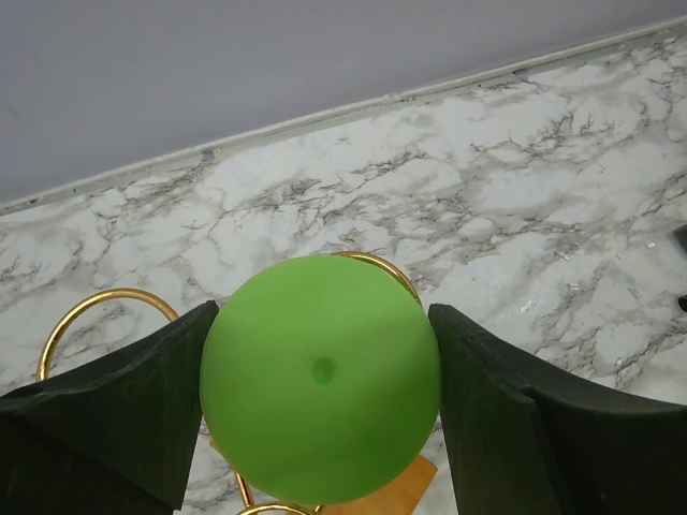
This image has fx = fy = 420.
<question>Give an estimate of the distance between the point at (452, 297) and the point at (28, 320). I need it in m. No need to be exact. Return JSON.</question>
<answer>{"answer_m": 0.51}</answer>
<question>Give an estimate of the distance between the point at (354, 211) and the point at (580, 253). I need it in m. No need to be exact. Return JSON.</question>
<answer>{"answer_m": 0.28}</answer>
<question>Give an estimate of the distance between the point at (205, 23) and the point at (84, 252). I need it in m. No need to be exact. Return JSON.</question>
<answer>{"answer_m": 0.32}</answer>
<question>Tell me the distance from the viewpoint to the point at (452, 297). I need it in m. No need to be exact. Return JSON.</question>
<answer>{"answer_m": 0.50}</answer>
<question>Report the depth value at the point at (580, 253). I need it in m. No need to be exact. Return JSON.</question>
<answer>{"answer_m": 0.52}</answer>
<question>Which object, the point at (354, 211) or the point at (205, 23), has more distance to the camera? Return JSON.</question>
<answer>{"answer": "point at (354, 211)"}</answer>
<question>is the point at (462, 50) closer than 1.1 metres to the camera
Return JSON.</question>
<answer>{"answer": true}</answer>
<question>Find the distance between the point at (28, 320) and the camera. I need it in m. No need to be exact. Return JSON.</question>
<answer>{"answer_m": 0.50}</answer>
